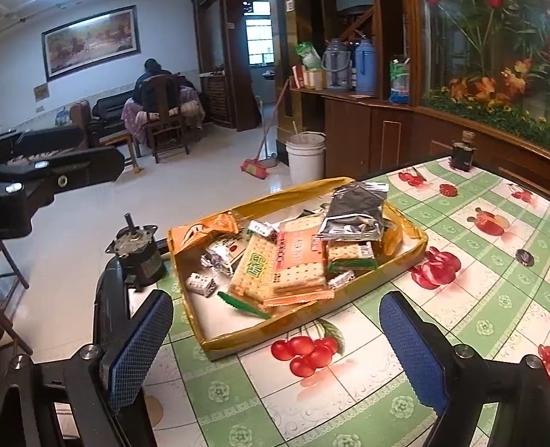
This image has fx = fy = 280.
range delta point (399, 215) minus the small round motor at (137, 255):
52 mm
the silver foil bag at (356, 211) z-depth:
286 mm
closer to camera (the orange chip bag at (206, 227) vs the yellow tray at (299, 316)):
the yellow tray
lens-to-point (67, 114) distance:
3583 mm
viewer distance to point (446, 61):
1090 mm
